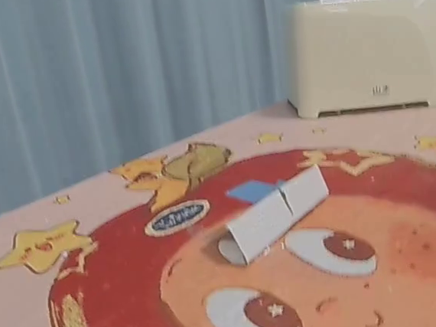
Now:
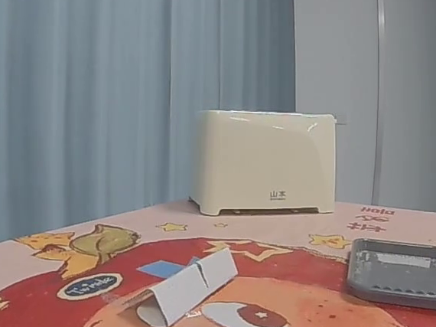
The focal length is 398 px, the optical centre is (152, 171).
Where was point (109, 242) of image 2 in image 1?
[200, 163]
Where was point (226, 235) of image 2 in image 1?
[323, 143]
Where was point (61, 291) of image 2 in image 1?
[149, 226]
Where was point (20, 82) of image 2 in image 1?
[102, 2]
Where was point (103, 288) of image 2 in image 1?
[190, 219]
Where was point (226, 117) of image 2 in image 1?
[316, 10]
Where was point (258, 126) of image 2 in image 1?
[354, 15]
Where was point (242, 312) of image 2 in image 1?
[329, 241]
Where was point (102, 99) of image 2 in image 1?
[190, 2]
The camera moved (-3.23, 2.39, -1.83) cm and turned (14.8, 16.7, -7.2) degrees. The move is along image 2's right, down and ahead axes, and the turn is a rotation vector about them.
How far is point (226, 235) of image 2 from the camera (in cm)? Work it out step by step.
Same point in image 1: (323, 143)
Lens distortion: too large to triangulate
Depth: about 48.6 cm
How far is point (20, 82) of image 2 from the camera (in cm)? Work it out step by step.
Same point in image 1: (102, 2)
Lens distortion: too large to triangulate
Depth: about 101.7 cm
